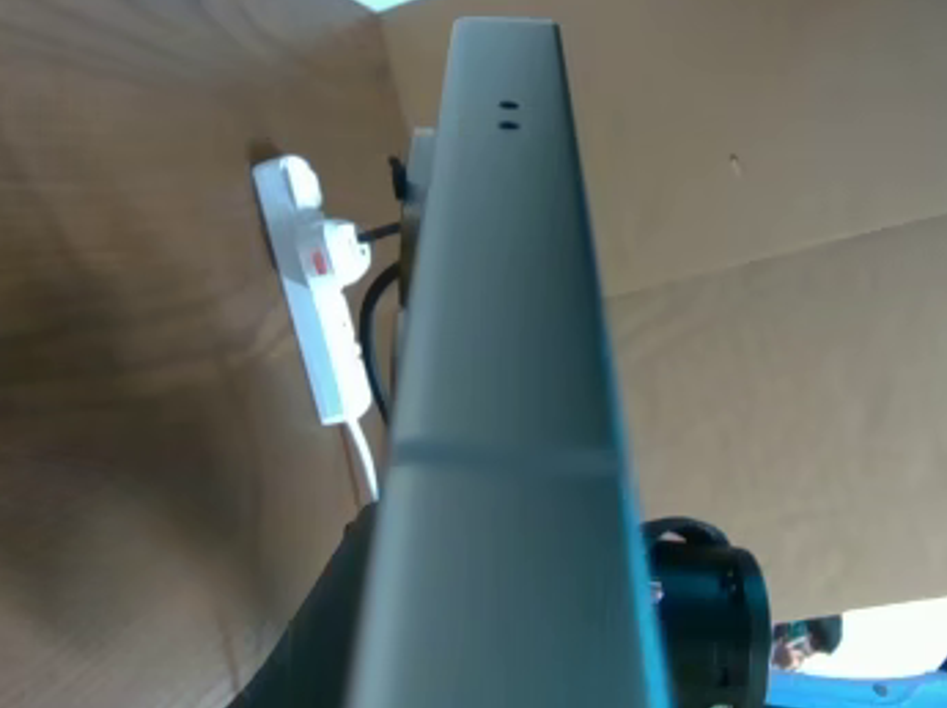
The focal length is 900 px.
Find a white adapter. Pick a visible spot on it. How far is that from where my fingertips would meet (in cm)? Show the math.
Where the fingertips would meet: pixel (462, 552), depth ≈ 9.5 cm
White adapter: pixel (319, 251), depth ≈ 65.1 cm
Ahead = object depth − fingertip depth = 65.1 − 9.5 = 55.6 cm
Right of the fingertips ≈ -11.0 cm
Down from the fingertips ≈ -2.3 cm
Straight-line distance = √(ahead² + right² + down²) = √(55.6² + (-11.0)² + (-2.3)²) = 56.7 cm
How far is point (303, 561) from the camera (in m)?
0.596
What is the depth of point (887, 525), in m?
0.953
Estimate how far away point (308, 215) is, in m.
0.672
